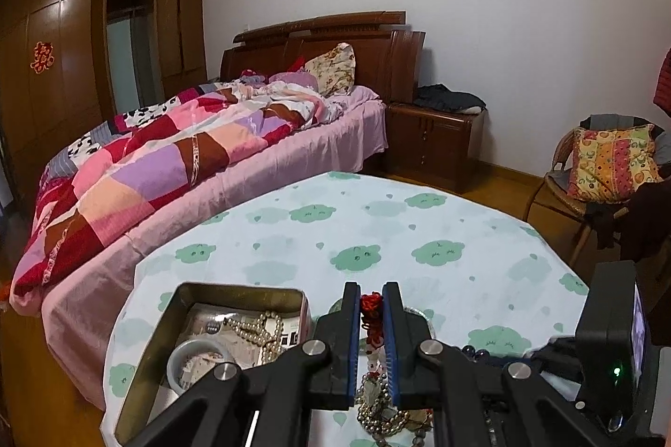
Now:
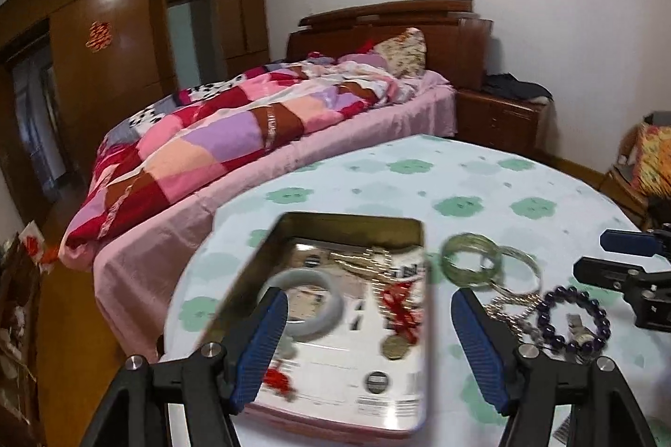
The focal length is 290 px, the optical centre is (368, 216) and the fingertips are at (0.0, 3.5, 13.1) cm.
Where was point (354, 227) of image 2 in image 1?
[246, 294]
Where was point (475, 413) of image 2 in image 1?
out of view
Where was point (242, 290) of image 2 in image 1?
[153, 360]
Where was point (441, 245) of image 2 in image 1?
[332, 304]
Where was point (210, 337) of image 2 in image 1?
[128, 406]
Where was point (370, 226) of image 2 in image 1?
[261, 293]
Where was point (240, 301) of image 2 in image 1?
[152, 370]
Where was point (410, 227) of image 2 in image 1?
[294, 295]
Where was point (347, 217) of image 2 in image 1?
[237, 287]
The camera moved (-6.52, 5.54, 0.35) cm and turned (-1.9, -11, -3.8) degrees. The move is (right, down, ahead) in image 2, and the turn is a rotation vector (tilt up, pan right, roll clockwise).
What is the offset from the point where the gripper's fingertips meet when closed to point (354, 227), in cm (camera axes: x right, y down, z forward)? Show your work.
In image 1: (246, 294)
Lens distortion: too large to triangulate
Depth ~ 29.4 cm
Right of the camera = (x - centre x) * depth / focal length = (354 - 368) * 29.4 / 290 = -1.4 cm
Down from the camera = (y - centre y) * depth / focal length = (227 - 216) * 29.4 / 290 = 1.1 cm
From the fingertips = (right, down, depth) - fingertips = (-1.4, 1.1, 29.4) - (0.0, 3.5, 13.1) = (-1.4, -2.4, 16.3) cm
Would the fingertips close on that exact spot? no
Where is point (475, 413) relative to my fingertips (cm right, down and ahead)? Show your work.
In image 1: out of view, so can't triangulate
Depth ~ 15.7 cm
Right of the camera ~ 7.5 cm
Down from the camera ~ 13.8 cm
From the fingertips = (right, down, depth) - fingertips = (7.5, 13.8, 15.7) - (0.0, 3.5, 13.1) = (7.5, 10.3, 2.6) cm
Would the fingertips close on that exact spot? no
